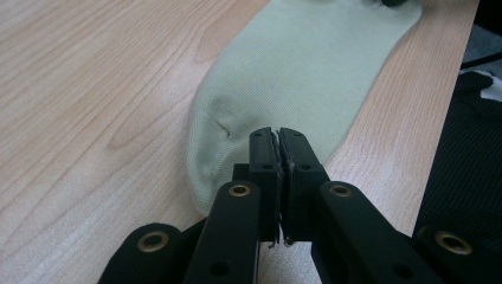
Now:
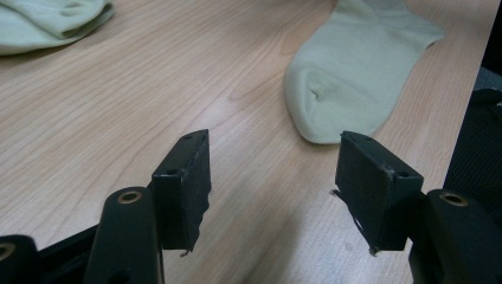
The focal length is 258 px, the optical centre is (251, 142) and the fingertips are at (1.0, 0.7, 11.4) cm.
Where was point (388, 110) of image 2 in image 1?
[338, 140]
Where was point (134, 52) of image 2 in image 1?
out of view
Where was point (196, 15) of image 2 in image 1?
[73, 7]
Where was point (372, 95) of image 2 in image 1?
[318, 118]
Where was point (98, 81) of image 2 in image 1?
out of view
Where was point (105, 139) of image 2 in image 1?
out of view
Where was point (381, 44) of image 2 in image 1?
[338, 36]
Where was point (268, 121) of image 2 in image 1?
[164, 177]
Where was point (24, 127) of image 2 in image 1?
out of view
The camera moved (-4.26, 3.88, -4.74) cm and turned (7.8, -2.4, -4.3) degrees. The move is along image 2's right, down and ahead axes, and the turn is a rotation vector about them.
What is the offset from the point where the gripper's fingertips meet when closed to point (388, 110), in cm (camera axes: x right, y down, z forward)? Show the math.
Same point in image 1: (338, 140)
Lens distortion: small
Corrected for the turn = (338, 140) rotated by (-7.8, 2.4, 4.3) degrees = (350, 183)
Parallax in y = 183 − 110 = 73 px
Pixels from centre = 183 − 142 = 41 px
Depth = (focal length × move down − pixels from centre × move ahead) ÷ parallax = (258 × 3.88 − 41 × (-4.74)) ÷ 73 = (1001.04 − (-194.34)) ÷ 73 = 1195.38 ÷ 73 = 16.4 cm
Right of the camera = (x − centre x) × depth ÷ focal length = (388 − 251) × 16.4 ÷ 258 = 8.7 cm
Down from the camera = (y − centre y) × depth ÷ focal length = (110 − 142) × 16.4 ÷ 258 = -2.0 cm
From the fingertips = (right, down, depth) − fingertips = (8.7, -2.0, 16.4) − (1.0, 0.7, 11.4) = (7.7, -2.7, 5.0) cm
Between the fingers? no
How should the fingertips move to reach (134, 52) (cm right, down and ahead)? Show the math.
Same point in image 1: out of view, so can't triangulate
Estimated depth ≈ 16.8 cm
Right of the camera = (x − centre x) × depth ÷ focal length = (134 − 251) × 16.8 ÷ 258 = -7.6 cm
Down from the camera = (y − centre y) × depth ÷ focal length = (52 − 142) × 16.8 ÷ 258 = -5.9 cm
From the fingertips = (right, down, depth) − fingertips = (-7.6, -5.9, 16.8) − (1.0, 0.7, 11.4) = (-8.6, -6.6, 5.4) cm
Between the fingers? no
